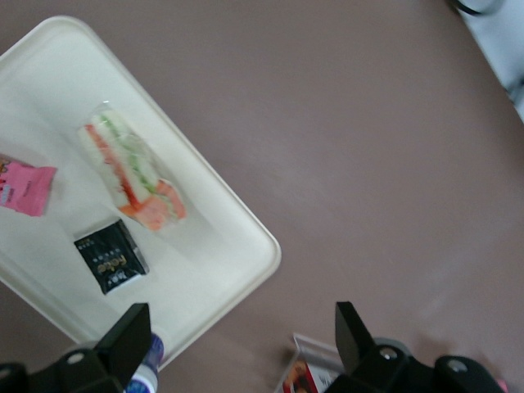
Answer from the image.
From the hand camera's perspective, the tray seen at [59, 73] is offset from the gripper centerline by 16 cm up.
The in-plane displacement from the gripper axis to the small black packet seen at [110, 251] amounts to 17 cm left and 3 cm down.
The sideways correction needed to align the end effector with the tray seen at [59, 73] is 22 cm left.
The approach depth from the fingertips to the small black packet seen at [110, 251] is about 20 cm.
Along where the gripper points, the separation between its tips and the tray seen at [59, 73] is 21 cm.
